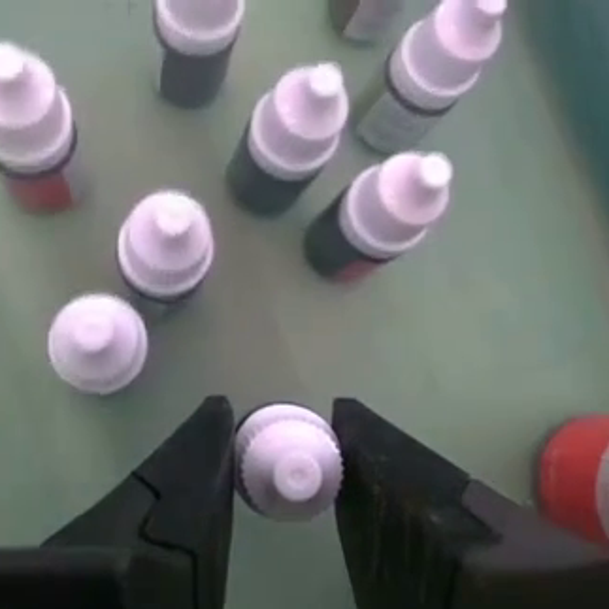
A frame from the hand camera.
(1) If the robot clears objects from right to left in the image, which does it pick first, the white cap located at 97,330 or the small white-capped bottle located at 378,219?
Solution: the small white-capped bottle
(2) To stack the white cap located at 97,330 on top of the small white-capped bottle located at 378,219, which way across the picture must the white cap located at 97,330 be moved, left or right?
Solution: right
